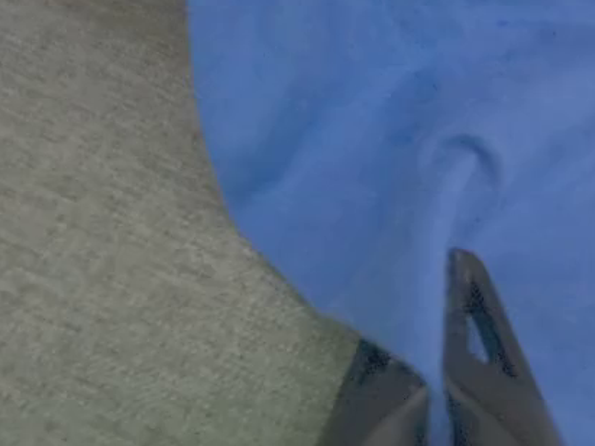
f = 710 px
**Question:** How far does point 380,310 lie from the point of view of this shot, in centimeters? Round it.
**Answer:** Roughly 10 cm from the viewpoint.

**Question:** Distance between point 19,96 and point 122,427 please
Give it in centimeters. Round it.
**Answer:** About 6 cm apart.

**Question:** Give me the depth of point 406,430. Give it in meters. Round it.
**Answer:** The camera is 0.08 m from point 406,430.

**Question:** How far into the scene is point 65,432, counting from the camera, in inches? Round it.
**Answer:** It's roughly 4 in from the lens.

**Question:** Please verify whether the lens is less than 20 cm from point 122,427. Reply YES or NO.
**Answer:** YES.

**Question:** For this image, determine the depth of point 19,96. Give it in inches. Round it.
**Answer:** I'd estimate 5 in.

